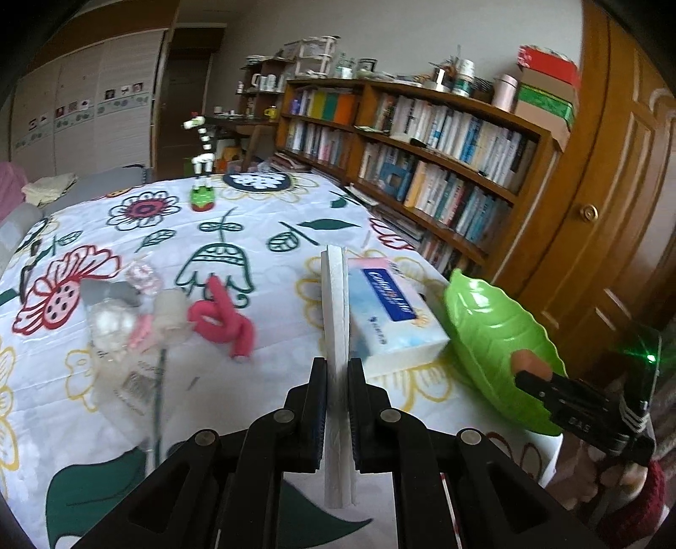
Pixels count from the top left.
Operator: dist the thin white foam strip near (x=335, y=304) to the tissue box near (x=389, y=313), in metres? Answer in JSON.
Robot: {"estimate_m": 0.11}
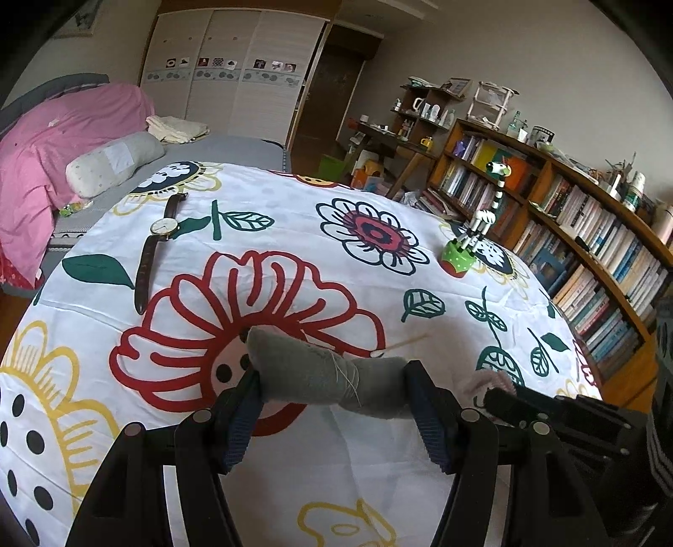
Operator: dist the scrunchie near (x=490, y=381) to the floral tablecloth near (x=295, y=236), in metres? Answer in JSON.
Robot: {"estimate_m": 0.23}
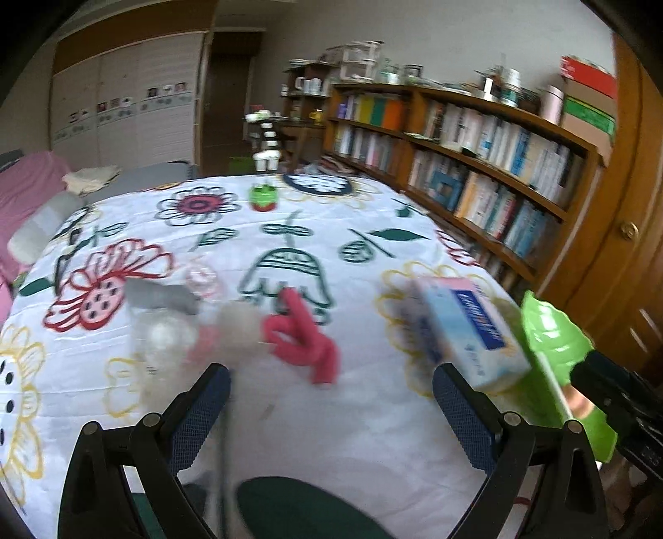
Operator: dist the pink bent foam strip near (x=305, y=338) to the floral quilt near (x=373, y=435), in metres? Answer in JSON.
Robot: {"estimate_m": 0.09}
